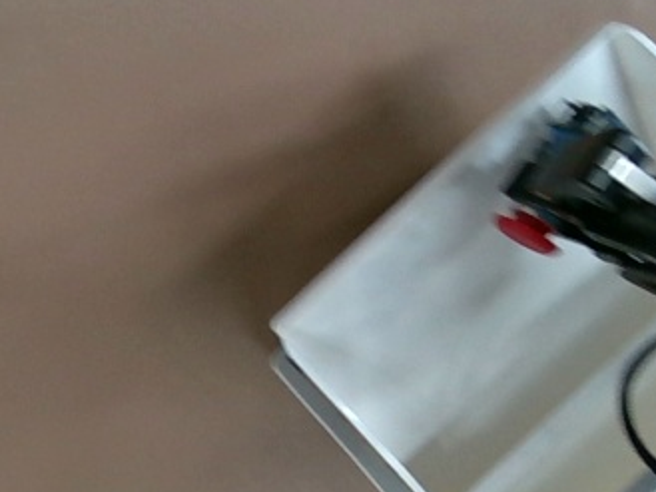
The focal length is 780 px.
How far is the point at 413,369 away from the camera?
490mm

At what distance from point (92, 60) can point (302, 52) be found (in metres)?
0.143

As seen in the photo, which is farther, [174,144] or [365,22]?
[365,22]

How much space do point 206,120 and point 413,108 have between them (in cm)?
16.2

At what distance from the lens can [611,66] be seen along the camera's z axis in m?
0.471

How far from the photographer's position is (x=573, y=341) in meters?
0.514

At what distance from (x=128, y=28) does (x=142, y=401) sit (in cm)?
27.4

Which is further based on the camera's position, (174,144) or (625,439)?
(174,144)

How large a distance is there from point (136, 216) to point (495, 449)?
0.276 metres

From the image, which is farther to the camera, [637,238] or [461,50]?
[461,50]

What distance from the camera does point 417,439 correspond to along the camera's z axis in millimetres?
496

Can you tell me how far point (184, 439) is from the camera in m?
0.606

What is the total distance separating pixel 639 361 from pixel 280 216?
253 mm

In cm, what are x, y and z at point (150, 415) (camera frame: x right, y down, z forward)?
(-13.8, 13.2, 58.2)

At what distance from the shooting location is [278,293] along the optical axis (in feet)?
1.959

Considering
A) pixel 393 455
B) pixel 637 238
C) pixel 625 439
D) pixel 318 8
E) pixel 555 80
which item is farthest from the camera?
pixel 318 8

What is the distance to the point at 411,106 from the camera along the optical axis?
0.591m

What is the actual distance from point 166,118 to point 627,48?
274 mm

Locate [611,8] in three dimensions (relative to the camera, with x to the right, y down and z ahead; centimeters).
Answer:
(21.4, -18.2, 64.3)

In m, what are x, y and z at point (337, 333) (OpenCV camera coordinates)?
(0.005, 0.053, 0.468)

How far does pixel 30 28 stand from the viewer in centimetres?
44.4

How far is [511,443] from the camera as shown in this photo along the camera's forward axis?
1.594 ft

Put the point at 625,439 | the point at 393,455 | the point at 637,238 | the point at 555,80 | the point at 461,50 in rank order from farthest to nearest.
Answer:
the point at 461,50, the point at 393,455, the point at 555,80, the point at 625,439, the point at 637,238
